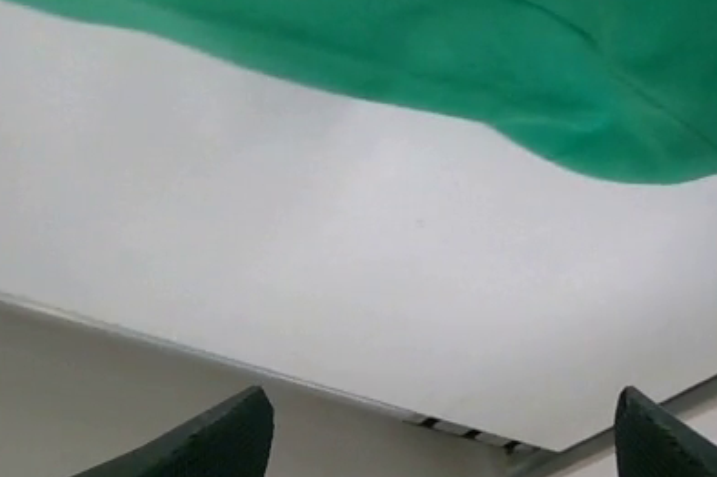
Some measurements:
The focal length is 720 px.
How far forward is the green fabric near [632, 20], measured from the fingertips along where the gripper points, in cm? 7.3 centimetres more.
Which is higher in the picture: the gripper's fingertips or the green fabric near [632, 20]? The green fabric near [632, 20] is higher in the picture.
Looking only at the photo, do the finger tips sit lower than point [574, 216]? Yes.
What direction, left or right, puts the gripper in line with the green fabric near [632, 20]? Right, that's it.
